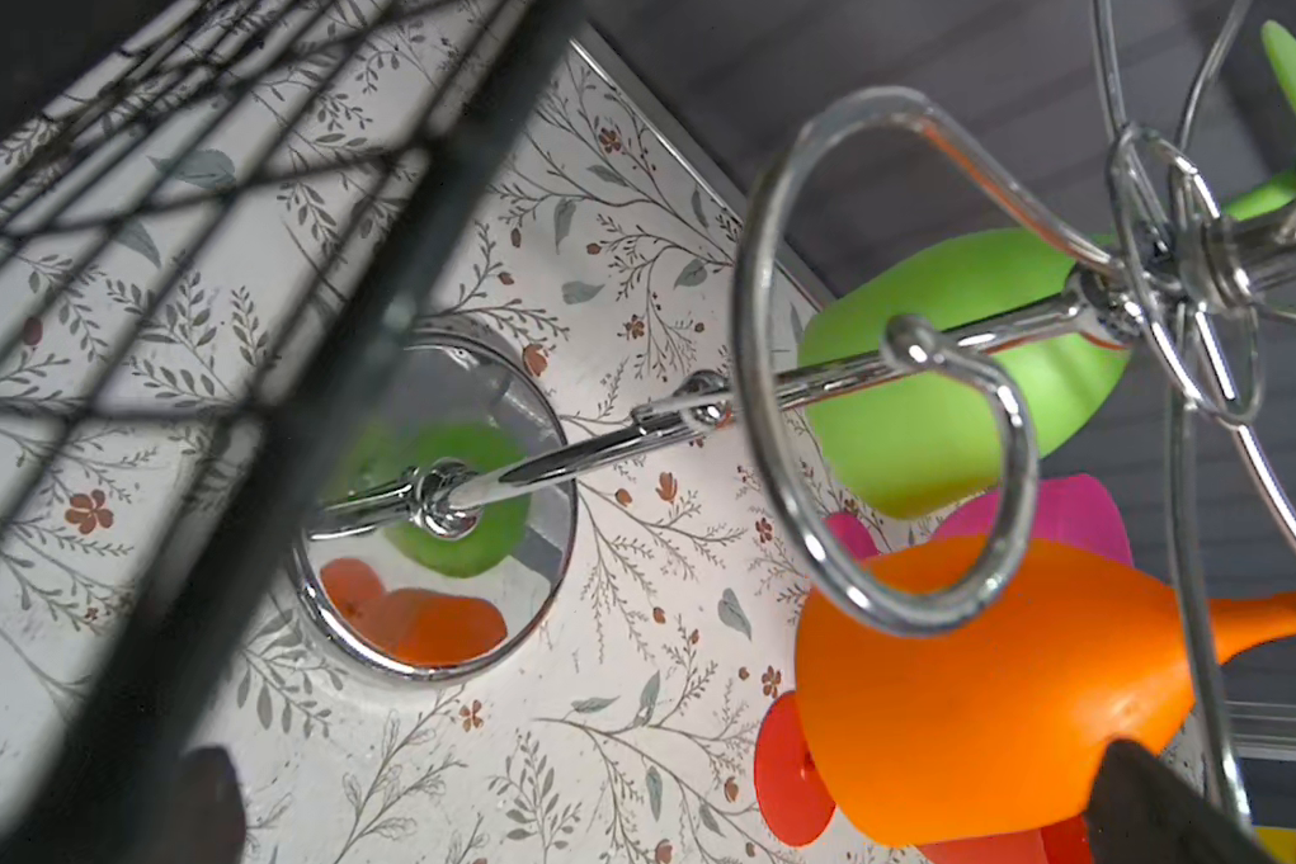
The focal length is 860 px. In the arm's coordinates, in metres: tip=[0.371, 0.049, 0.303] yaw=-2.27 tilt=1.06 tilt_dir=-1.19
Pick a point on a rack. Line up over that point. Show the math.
Rack: at (1159, 281)
Going straight down, the gripper lands at: (118, 736)
Gap right in the picture ≈ 0.097 m
Gap up in the picture ≈ 0.076 m
Picture right, in the arm's axes = (cos(yaw), sin(yaw)) = (cos(-2.27), sin(-2.27)) = (-0.644, -0.765)
Picture up, in the arm's axes = (-sin(yaw), cos(yaw)) = (0.765, -0.644)
Move = gap right × picture right + gap up × picture up = 0.097 × (-0.644, -0.765) + 0.076 × (0.765, -0.644) = (-0.004, -0.123) m
Goal = tip + move = (0.371, 0.049) + (-0.004, -0.123) = (0.367, -0.074) m
Distance to move = √((-0.004)² + (-0.123)²) = 0.123 m
Lined up already (within 0.02 m)? 0.123 ≥ 0.02, so no
